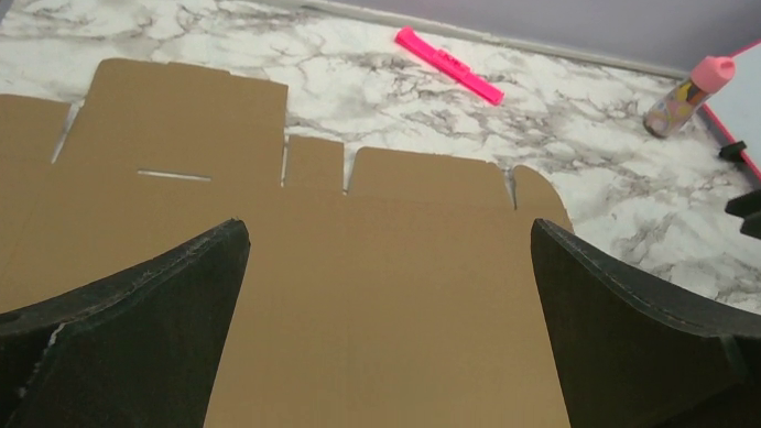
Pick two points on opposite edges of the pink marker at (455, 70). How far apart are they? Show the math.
True span ≈ 16.3 cm
Edge pixels: (397, 32), (502, 101)
Apparent span = sqrt((502 - 397)^2 + (101 - 32)^2) = 126 px
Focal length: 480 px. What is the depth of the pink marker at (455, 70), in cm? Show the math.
Depth = focal length * true span / apparent span = 480 * 16.3 / 126 = 62.1 cm
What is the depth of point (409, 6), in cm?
66.3
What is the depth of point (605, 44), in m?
0.776
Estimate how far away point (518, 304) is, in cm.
44.1
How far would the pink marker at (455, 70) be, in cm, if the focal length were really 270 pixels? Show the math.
Depth = focal length * true span / apparent span = 270 * 16.3 / 126 = 34.9 cm
